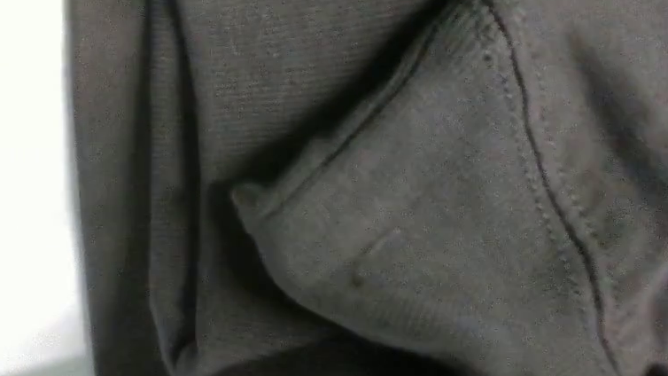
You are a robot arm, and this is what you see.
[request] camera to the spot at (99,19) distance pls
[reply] Close to 15.4 cm.
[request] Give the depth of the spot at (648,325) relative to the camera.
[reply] Estimated at 22.2 cm.
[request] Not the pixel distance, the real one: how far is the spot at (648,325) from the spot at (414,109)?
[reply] Best guess: 9.8 cm.
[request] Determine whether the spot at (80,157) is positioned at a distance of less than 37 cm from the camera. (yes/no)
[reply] Yes
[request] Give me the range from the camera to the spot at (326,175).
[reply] That's 16.7 cm.
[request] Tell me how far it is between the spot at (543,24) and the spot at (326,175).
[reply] Somewhere around 6.2 cm.
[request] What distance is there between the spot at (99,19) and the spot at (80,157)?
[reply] Around 2.7 cm, point to point.
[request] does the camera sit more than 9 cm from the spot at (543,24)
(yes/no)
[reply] Yes
